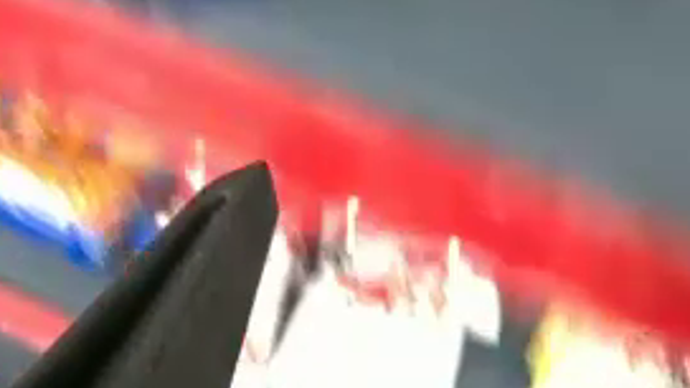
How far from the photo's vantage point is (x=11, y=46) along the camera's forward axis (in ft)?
1.00

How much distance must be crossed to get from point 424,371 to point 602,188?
404mm

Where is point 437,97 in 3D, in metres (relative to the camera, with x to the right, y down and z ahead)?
(0.030, -0.029, 0.259)

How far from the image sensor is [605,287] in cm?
23.4

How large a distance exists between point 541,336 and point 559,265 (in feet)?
1.36

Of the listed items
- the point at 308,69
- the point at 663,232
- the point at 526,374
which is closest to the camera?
the point at 663,232

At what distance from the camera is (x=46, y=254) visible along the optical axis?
2.386ft

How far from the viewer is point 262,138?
268mm

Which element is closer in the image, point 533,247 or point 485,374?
point 533,247

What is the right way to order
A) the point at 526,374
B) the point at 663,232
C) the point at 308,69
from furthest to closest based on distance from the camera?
the point at 526,374
the point at 308,69
the point at 663,232

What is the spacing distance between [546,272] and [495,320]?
0.40 metres

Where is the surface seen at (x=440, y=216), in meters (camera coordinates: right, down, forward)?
(0.029, 0.007, 0.249)

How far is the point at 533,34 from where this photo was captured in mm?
274

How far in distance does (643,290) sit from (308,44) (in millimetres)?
130

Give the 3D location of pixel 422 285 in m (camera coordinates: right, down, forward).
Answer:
(0.061, 0.070, 0.635)

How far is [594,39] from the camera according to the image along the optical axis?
27.1 centimetres

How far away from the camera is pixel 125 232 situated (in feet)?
2.34

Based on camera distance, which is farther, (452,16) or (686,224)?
(452,16)

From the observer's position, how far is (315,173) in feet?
0.87

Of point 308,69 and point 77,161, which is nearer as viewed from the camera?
point 308,69

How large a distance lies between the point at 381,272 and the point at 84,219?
0.777ft

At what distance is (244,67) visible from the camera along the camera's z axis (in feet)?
0.89
